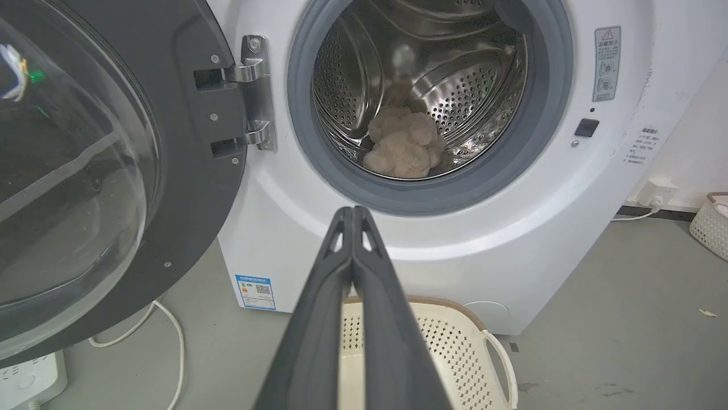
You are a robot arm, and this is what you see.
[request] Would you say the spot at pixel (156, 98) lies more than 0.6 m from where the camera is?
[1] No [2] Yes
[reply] [1] No
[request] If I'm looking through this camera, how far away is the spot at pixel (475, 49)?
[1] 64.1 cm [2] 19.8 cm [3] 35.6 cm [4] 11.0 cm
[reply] [1] 64.1 cm
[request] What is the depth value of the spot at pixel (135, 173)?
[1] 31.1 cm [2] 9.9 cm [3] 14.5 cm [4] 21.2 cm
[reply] [4] 21.2 cm
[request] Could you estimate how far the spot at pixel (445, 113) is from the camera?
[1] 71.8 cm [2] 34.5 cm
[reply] [1] 71.8 cm
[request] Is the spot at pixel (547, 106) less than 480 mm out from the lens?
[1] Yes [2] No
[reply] [1] Yes
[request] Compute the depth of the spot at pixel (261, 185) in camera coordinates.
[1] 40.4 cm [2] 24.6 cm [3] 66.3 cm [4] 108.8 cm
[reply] [1] 40.4 cm
